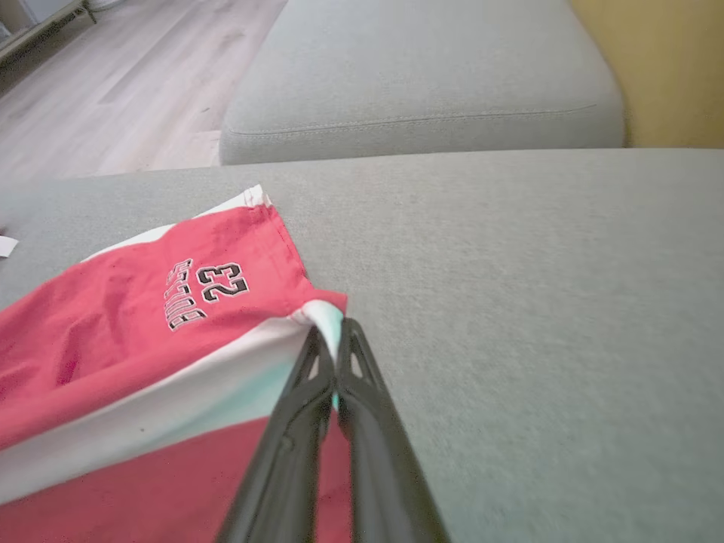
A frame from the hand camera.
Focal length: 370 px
d(the wooden floor located at x=96, y=90, pixel x=440, y=55) = 1.788 m
pixel x=93, y=339 depth from viewpoint = 0.232 m
depth to the wooden floor located at x=96, y=90 = 1.633 m
